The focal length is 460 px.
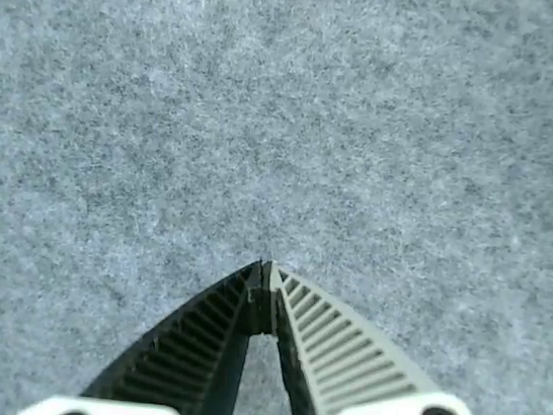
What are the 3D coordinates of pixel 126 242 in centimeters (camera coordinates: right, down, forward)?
(-4.2, 1.0, 12.8)

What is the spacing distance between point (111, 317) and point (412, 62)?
11.0 cm

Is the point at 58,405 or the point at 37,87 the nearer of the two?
the point at 58,405

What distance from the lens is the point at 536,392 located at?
0.411 feet

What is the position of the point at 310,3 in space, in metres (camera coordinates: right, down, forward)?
(0.010, -0.058, 0.130)

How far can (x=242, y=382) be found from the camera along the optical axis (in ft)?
0.414

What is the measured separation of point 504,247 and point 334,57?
2.78 inches

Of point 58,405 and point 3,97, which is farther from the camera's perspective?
point 3,97

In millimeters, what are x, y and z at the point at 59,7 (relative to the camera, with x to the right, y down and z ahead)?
(-61, -57, 130)

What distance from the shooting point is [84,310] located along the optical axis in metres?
0.128

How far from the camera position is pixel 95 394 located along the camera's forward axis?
80 millimetres

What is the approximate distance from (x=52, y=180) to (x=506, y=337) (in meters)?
0.132

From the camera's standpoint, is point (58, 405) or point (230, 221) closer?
point (58, 405)

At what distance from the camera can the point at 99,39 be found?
129mm

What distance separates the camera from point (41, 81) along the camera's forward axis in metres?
0.129

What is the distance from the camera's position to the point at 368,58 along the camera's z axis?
0.422 feet

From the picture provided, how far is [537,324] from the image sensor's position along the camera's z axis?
4.95 inches

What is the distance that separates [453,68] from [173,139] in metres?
0.081

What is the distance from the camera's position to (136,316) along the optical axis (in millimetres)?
128

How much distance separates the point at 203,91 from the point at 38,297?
73mm

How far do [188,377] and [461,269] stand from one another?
7.9cm
